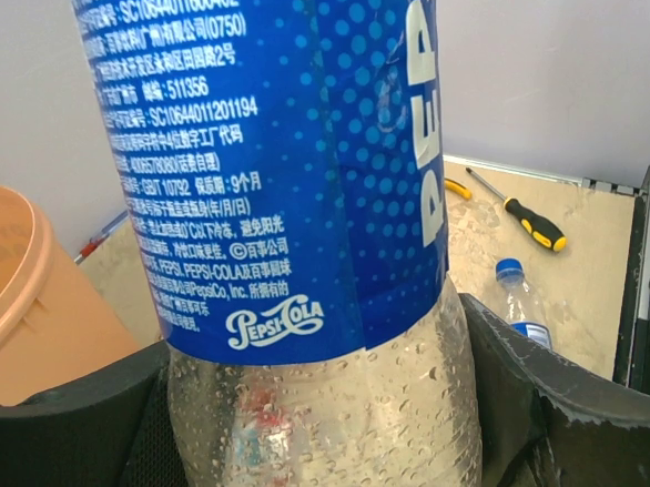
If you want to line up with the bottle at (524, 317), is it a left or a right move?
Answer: right
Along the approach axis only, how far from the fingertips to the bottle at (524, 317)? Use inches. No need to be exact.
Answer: 7 inches
